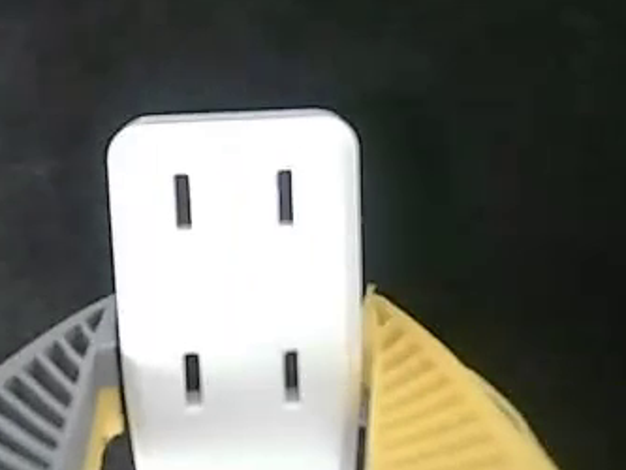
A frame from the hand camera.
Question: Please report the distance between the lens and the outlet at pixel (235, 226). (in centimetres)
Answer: 10.7 centimeters.

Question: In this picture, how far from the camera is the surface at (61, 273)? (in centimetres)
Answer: Roughly 12.4 centimeters.

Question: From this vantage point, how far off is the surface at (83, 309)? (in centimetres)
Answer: I'd say 12.6 centimeters.

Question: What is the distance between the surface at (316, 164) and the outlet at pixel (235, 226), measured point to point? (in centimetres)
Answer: That's roughly 1.3 centimeters.

